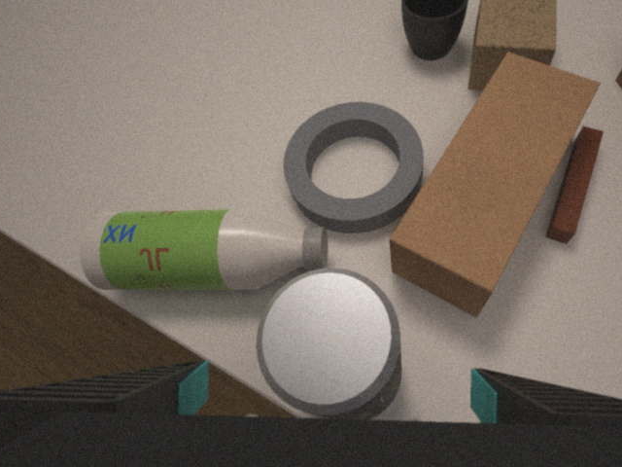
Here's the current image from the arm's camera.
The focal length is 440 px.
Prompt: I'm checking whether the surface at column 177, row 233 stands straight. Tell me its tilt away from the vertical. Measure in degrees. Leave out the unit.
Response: 89

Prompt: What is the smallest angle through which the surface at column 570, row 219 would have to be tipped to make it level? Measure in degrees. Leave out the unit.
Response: 0

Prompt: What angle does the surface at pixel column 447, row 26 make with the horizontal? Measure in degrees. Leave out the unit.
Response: 87

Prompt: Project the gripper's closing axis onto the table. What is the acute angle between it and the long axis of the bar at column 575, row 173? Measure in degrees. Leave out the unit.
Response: 67

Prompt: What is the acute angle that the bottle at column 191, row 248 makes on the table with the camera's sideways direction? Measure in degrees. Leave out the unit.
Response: 4

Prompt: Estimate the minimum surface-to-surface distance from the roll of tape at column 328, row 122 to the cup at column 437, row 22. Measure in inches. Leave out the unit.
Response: 2.9

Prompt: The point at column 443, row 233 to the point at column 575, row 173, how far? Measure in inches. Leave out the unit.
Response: 5.2

